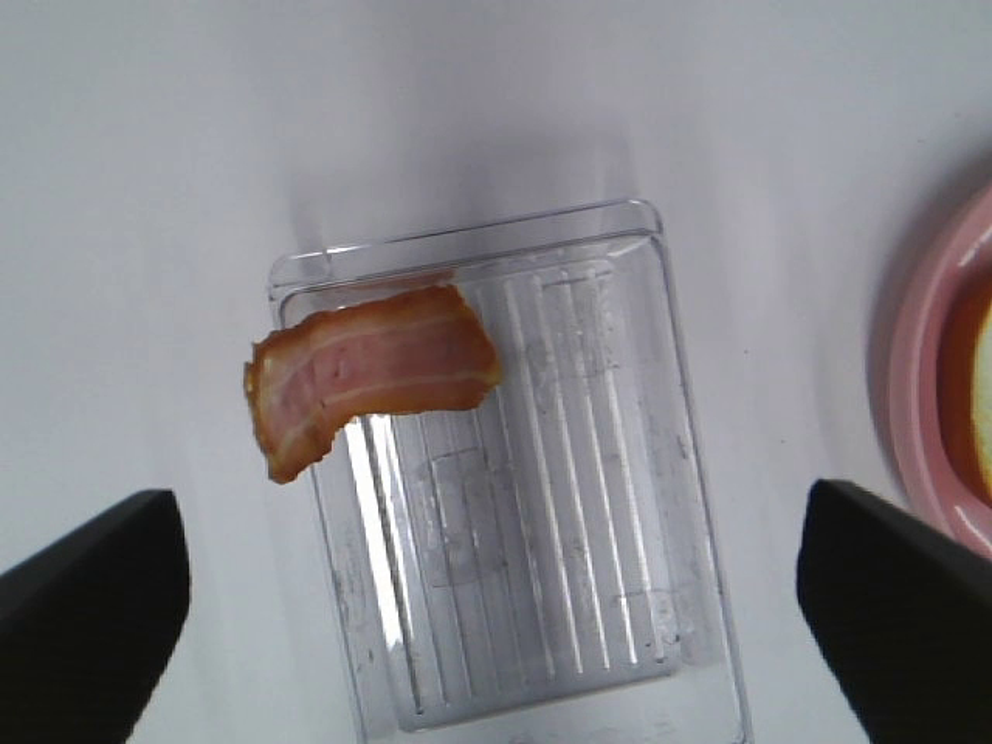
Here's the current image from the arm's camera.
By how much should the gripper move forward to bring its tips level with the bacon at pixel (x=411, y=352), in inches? About 6.8 in.
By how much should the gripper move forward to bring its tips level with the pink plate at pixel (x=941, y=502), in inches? About 6.1 in.
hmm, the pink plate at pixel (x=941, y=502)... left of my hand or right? Right.
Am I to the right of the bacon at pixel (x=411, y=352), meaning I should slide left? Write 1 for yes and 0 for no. 1
